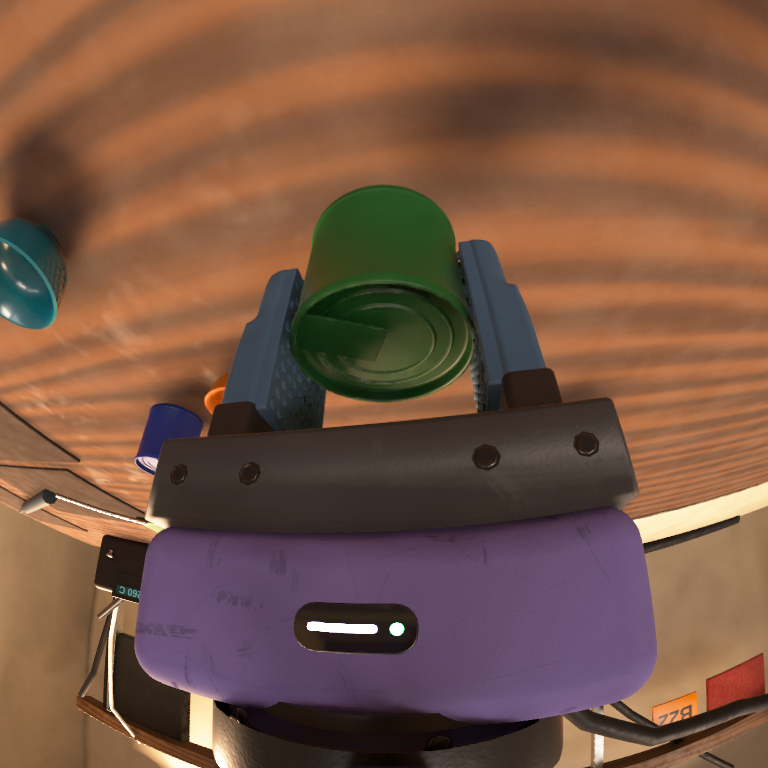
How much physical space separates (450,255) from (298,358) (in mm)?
53

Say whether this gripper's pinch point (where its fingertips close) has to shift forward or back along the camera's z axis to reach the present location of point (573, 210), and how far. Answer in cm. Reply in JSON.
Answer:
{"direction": "forward", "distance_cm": 2.4}

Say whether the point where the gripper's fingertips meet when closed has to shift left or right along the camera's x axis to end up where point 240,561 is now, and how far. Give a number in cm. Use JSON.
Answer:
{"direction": "left", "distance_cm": 2.6}

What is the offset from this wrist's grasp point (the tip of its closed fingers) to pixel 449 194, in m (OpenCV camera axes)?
(0.027, -0.052, 0.023)

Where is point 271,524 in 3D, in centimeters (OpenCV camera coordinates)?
(-2.0, 2.4, 6.3)

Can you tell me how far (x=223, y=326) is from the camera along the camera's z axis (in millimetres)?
218

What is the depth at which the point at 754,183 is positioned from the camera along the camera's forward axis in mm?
116

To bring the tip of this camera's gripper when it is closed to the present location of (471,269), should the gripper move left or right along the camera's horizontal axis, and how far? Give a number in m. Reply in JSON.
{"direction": "right", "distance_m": 0.023}

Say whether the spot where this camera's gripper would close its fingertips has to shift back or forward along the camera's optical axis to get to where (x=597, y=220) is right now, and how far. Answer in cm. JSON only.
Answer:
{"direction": "forward", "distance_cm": 2.7}

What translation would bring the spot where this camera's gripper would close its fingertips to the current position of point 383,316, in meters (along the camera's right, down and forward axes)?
(-0.001, 0.012, -0.028)

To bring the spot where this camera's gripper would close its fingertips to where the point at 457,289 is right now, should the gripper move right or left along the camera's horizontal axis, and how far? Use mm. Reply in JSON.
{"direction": "right", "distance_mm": 18}

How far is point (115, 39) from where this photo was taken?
0.08m

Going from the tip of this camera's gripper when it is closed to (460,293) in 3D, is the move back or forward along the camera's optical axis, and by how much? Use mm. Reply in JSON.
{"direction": "back", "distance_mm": 29}

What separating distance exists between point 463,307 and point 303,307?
0.04 meters

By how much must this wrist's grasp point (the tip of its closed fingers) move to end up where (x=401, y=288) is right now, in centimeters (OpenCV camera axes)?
(0.3, 0.6, -3.6)

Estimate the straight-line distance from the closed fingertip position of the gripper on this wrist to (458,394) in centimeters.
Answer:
16.2

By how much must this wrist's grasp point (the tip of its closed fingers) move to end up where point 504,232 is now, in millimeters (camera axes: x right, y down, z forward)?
(55, -41, 37)

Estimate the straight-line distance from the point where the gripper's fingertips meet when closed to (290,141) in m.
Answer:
0.08

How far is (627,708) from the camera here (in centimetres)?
83.2

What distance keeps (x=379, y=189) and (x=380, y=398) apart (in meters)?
0.07
